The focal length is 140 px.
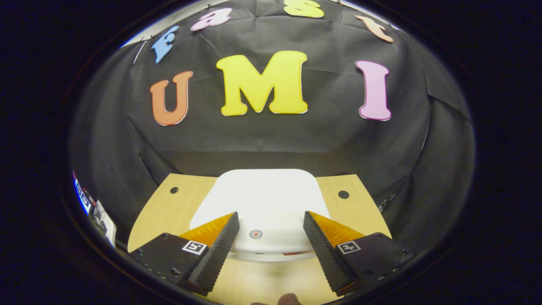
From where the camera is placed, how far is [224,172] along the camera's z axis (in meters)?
0.673

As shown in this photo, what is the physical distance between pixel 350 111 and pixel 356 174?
1.226ft

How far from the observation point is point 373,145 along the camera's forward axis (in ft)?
1.625

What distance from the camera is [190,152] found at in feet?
2.029

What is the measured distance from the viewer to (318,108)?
0.442 metres

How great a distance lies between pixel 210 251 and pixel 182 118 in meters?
0.652

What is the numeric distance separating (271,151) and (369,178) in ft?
1.849

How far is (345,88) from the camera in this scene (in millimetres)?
374

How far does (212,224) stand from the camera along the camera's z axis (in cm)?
11.9

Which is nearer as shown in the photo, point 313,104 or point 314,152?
point 313,104

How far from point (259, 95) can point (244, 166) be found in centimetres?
36.0

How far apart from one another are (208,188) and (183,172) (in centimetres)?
25.5

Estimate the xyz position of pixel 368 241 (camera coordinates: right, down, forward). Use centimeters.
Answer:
(7.1, 6.1, 6.4)

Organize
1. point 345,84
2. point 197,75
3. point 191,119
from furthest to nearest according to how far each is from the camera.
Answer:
point 191,119, point 197,75, point 345,84

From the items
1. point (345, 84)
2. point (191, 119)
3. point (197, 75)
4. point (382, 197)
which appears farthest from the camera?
point (382, 197)

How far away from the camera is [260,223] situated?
16.8 cm

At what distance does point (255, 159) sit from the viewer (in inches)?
23.81

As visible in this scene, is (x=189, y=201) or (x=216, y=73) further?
(x=189, y=201)

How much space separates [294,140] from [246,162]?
241 millimetres

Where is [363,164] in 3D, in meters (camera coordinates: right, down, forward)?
(0.464, -0.008, 0.571)

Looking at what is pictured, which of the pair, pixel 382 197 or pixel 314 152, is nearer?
pixel 314 152

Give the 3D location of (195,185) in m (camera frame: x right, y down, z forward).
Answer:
(-0.372, 0.114, 0.631)

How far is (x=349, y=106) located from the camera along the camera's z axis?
0.411 meters
